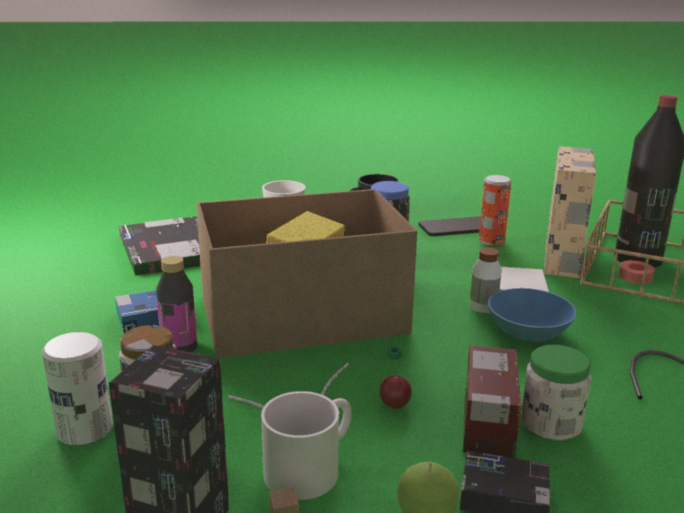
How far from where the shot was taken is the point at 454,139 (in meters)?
2.238

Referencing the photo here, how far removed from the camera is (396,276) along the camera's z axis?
1.091 meters

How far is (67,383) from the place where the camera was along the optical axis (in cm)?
83.9

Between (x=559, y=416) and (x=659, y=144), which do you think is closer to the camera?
(x=559, y=416)

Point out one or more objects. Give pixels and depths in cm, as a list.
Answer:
- cube [284,501]: 75.9 cm

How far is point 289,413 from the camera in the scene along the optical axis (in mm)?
849

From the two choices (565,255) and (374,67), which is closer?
(565,255)

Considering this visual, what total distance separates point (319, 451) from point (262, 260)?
1.071ft

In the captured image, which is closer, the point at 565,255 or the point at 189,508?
the point at 189,508

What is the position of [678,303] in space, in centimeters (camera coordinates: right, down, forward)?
(56.7, 7.9, 124.2)

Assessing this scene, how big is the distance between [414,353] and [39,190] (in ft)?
3.613

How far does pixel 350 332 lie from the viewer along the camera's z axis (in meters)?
1.107

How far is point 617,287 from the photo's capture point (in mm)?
1282

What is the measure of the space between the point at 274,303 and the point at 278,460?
31.0cm

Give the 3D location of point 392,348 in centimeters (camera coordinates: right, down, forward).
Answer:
(7.3, 13.4, 107.7)

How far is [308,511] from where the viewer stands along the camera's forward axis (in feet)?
2.568

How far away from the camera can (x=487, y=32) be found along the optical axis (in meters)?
4.844

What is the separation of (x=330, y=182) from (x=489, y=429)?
3.507 ft
